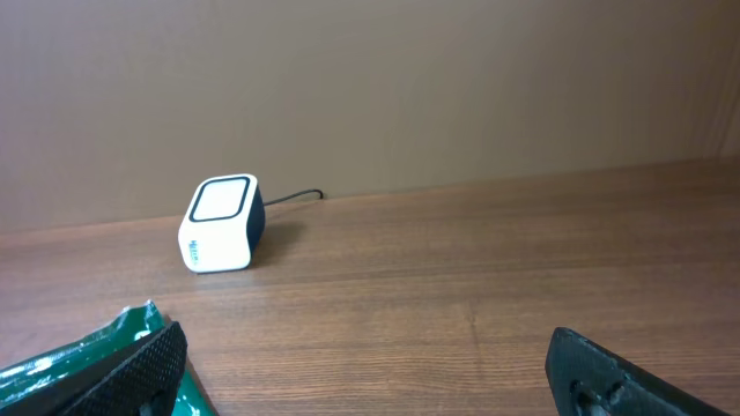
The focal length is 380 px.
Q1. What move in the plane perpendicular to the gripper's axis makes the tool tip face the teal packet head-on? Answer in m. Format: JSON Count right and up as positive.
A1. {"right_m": -0.288, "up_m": -0.198}

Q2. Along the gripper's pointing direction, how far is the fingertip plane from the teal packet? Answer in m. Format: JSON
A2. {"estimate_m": 0.167}

